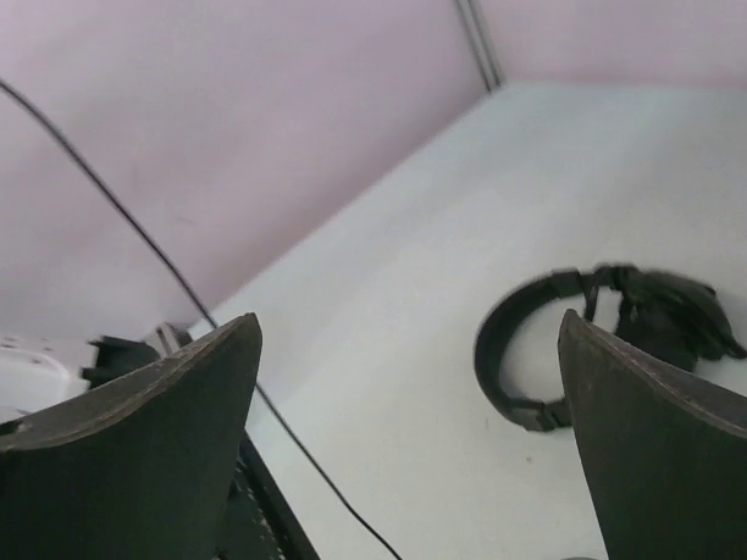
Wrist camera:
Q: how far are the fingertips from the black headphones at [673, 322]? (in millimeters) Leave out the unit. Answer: 272
